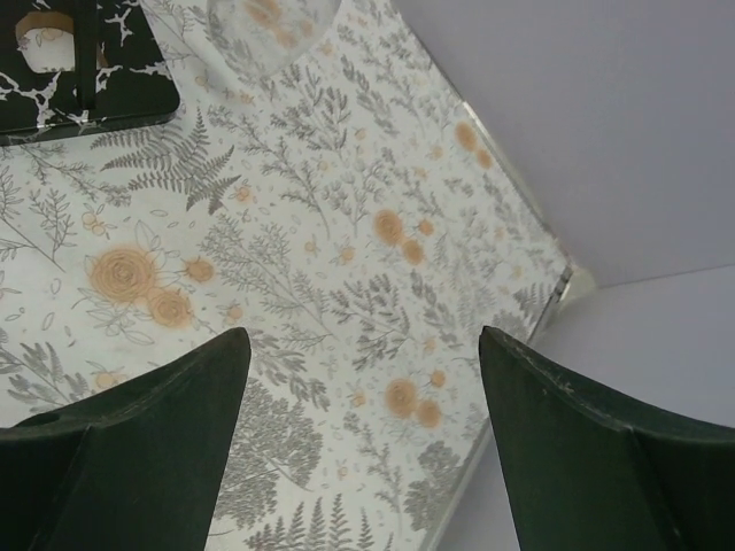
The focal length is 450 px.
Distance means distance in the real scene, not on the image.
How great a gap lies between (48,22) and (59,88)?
5.4 centimetres

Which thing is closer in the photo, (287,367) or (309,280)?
(287,367)

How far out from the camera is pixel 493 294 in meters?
0.574

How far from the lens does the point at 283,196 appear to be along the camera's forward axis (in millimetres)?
428

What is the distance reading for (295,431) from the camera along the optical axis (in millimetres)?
392

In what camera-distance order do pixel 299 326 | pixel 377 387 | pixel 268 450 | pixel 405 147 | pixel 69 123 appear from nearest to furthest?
pixel 69 123 → pixel 268 450 → pixel 299 326 → pixel 377 387 → pixel 405 147

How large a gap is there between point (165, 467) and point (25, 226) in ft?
0.997

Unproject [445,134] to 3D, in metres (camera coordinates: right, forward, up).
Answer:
(0.099, 0.578, 0.187)

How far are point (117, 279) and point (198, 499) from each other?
0.912 feet

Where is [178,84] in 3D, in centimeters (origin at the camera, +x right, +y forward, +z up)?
(-16.5, 38.9, 17.1)

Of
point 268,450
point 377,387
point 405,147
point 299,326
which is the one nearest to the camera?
point 268,450

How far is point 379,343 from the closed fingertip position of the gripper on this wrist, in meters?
0.314

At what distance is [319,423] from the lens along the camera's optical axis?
406 mm

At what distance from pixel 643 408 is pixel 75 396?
1.121 feet

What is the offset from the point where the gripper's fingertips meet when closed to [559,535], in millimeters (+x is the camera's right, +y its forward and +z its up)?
(39, -61, -31)

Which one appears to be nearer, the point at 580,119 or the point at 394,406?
the point at 394,406

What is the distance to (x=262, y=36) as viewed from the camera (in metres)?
0.447

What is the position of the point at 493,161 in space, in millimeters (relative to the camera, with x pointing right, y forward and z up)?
(174, 626, 166)

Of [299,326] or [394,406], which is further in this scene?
[394,406]

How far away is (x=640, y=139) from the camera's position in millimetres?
539

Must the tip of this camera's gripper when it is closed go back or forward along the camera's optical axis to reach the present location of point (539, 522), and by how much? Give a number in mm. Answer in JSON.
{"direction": "back", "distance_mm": 51}

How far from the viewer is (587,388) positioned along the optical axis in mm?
93

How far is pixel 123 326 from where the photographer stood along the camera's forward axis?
331 mm

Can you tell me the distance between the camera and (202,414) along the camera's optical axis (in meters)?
0.107

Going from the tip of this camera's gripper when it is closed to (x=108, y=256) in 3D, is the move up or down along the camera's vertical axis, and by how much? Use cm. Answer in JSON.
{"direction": "up", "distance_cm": 3.7}

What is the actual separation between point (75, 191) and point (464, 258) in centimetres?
40.5

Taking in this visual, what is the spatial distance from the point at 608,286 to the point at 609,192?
6.46 inches
